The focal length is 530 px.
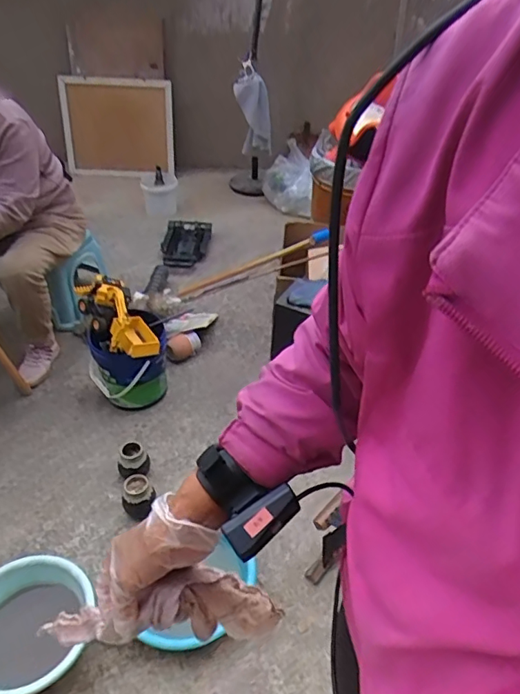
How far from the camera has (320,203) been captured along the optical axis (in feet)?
7.558

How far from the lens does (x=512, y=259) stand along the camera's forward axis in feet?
0.561

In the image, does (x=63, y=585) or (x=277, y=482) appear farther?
(x=63, y=585)

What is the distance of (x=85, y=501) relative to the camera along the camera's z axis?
162.0 cm

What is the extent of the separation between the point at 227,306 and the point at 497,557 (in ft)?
7.313

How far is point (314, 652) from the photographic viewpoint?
1277 mm

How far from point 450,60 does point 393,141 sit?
35 mm

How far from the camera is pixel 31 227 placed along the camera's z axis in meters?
1.931

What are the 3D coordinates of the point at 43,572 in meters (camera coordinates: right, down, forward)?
(-0.537, 0.559, 1.309)

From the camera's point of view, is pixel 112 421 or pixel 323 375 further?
pixel 112 421

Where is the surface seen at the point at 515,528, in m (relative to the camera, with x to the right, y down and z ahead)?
(0.097, 0.069, 0.201)

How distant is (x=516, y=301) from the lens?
172 mm

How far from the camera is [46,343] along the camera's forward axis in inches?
82.10

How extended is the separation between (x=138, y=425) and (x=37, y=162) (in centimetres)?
100.2

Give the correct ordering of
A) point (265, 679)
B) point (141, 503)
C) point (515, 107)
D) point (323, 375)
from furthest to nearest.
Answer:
1. point (141, 503)
2. point (265, 679)
3. point (323, 375)
4. point (515, 107)

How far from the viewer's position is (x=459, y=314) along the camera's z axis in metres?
0.180

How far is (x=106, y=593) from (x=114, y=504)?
1.169 metres

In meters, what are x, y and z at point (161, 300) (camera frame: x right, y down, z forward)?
(-0.388, -0.183, 2.068)

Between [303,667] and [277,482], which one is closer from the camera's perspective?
[277,482]

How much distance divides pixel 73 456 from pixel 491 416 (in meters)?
1.738

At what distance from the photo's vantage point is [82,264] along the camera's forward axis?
7.596 ft

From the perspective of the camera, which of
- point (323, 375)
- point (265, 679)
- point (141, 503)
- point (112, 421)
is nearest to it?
point (323, 375)

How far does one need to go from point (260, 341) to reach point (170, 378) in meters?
0.411
